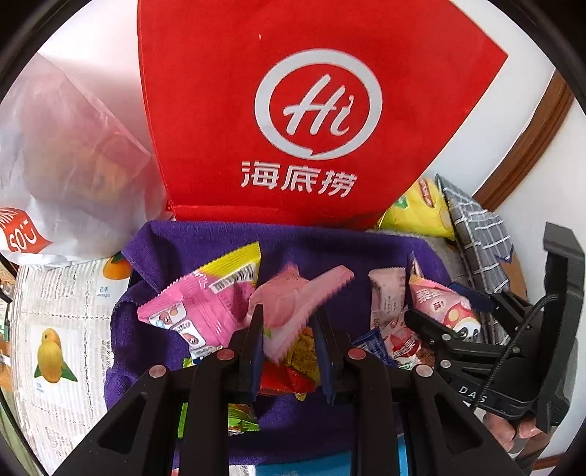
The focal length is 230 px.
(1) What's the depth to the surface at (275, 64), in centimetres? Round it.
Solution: That's 9 centimetres.
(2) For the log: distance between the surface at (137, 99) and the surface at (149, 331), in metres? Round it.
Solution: That's roughly 0.24 metres.
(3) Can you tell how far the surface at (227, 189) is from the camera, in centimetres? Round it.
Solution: Its depth is about 18 centimetres.
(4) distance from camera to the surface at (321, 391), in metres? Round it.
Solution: That's 0.18 metres.
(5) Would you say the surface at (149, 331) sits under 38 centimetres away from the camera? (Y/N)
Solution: Y.
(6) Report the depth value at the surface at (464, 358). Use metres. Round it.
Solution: Roughly 0.11 metres from the viewpoint.
